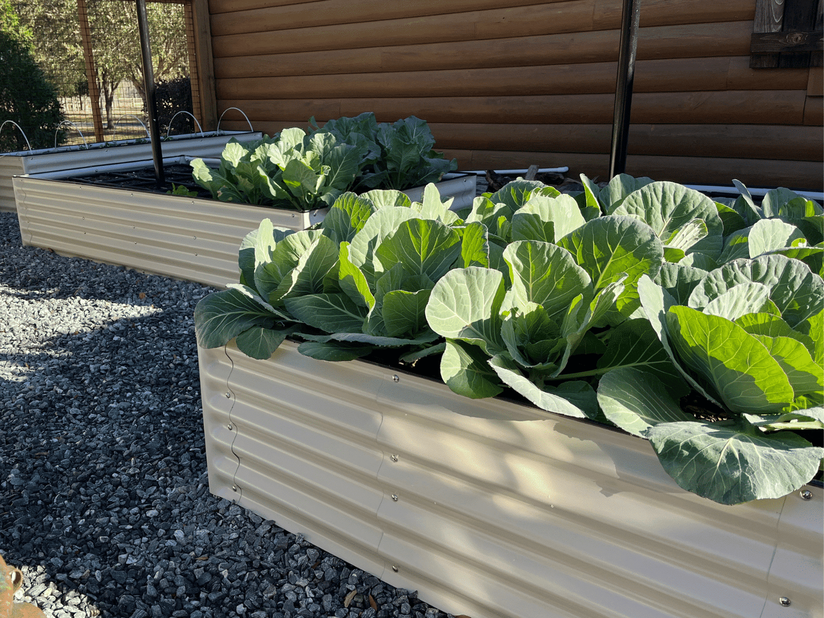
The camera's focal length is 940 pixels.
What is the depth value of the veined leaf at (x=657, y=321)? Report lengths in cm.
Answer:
About 146.1 cm from the camera.
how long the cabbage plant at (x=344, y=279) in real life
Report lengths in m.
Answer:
0.538 m, roughly.
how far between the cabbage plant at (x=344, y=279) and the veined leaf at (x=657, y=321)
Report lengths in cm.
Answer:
Straight line: 54.5 cm.
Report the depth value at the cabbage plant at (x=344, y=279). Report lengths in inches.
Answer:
Close to 65.3 in.
